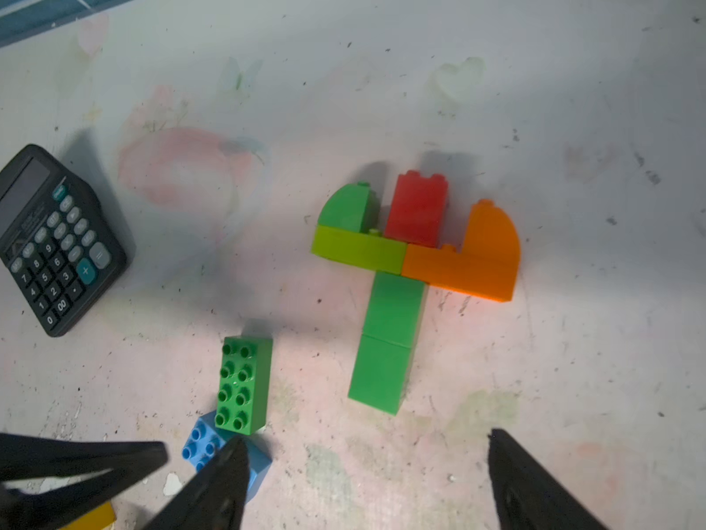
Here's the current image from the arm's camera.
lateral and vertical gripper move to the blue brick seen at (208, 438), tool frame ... 12 cm to the left / 12 cm down
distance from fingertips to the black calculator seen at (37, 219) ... 41 cm
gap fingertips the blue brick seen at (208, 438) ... 19 cm
